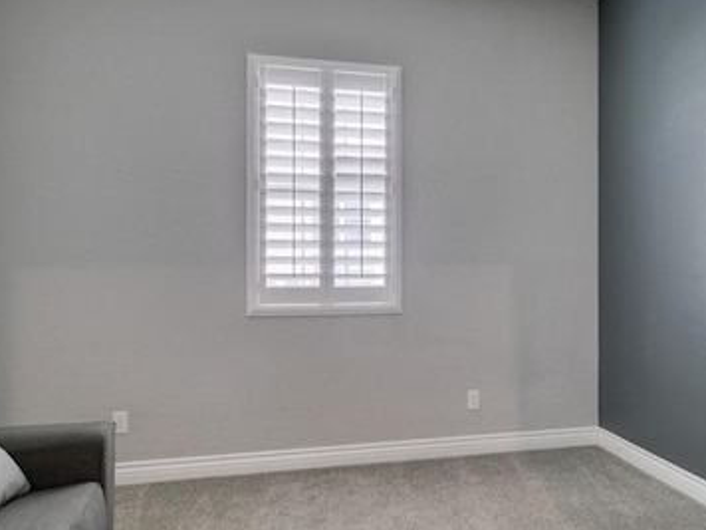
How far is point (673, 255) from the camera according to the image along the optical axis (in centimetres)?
312

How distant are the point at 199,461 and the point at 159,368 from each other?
22.0 inches

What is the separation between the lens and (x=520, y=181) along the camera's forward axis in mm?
3727

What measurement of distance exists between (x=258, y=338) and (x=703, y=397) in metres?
2.38

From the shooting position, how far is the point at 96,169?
3.31 metres

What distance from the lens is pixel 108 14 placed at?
3.30 metres

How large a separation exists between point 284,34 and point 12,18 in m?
1.38

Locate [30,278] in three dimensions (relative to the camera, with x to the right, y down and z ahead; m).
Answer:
(-1.66, 0.07, 3.29)

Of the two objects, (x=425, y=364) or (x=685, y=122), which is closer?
(x=685, y=122)

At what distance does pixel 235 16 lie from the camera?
134 inches

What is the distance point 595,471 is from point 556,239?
1.41m

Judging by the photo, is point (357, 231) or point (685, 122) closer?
point (685, 122)

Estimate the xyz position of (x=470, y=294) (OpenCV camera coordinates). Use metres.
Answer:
(0.75, 0.18, 3.70)

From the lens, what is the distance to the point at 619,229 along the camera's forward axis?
11.8 ft

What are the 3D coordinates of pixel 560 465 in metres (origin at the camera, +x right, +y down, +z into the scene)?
(1.23, 1.17, 3.48)

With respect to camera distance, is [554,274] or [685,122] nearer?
[685,122]

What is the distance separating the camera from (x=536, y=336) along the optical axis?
12.4 ft

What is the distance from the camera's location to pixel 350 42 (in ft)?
11.5

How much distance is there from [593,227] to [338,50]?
1.99 meters

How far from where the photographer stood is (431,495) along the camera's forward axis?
3.10 m

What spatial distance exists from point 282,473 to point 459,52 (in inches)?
106
